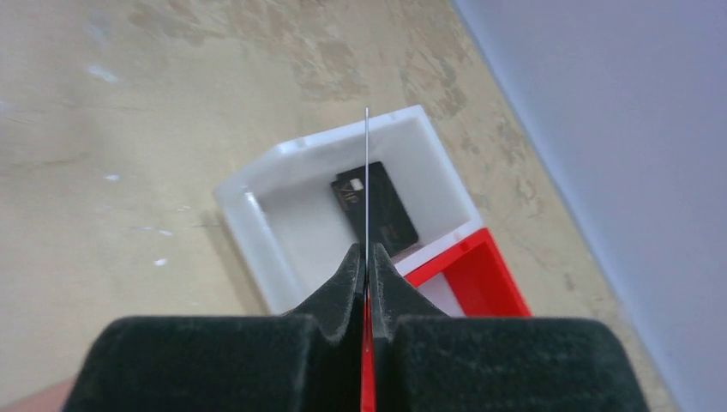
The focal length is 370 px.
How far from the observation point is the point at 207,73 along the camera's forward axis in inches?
12.88

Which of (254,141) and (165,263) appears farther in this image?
(254,141)

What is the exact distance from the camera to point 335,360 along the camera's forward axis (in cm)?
4.9

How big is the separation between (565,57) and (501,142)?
0.434 ft

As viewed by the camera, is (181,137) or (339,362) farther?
(181,137)

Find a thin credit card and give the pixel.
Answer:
(367,172)

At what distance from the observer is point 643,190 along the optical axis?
456 millimetres

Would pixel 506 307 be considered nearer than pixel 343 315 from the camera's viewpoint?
No

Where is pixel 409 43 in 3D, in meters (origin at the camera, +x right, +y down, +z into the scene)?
(0.049, -0.212, 0.467)

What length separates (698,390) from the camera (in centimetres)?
48.7

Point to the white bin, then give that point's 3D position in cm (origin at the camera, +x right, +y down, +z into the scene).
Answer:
(257, 232), at (-8.0, 1.4, 26.4)

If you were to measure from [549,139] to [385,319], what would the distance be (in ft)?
1.743

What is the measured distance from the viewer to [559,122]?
50.8 centimetres

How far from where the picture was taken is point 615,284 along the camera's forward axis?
0.510 m

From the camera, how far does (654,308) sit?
493 millimetres

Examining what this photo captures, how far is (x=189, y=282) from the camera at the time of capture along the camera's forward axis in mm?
271

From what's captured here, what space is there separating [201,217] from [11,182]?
0.380 ft

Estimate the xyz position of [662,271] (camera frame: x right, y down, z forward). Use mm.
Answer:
(374, 76, 472)

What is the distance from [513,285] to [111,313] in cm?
30.3
